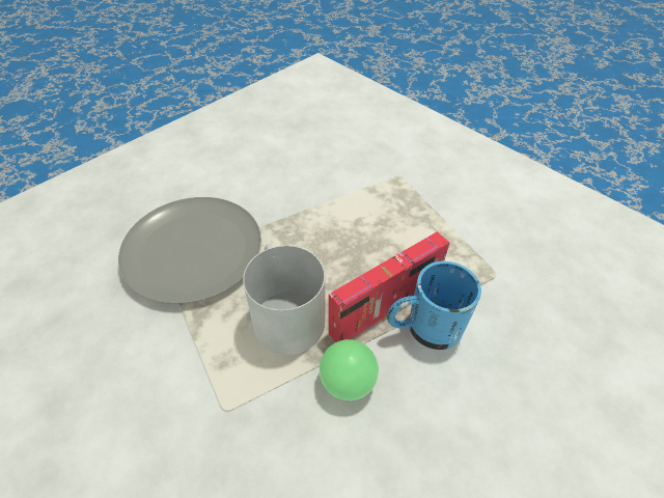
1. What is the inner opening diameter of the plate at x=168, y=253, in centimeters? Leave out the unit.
19.6
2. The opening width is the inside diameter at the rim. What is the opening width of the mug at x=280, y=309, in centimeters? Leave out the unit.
9.0
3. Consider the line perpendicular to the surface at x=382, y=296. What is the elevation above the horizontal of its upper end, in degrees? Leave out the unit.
0
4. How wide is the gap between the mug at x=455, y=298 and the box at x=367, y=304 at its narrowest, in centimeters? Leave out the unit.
1.1
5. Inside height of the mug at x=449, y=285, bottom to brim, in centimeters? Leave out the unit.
8.2
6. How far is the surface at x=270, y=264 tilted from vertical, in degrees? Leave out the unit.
0
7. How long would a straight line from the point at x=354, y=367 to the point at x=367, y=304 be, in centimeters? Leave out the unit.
8.4
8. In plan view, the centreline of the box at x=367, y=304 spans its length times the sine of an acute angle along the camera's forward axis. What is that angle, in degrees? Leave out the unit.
35
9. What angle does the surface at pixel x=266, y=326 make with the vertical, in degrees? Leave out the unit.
0
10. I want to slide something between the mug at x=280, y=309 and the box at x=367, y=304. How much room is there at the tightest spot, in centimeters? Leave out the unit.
0.6
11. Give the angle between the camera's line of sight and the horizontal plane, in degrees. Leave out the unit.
49
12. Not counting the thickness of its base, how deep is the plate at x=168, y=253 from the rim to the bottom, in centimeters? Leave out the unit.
1.2
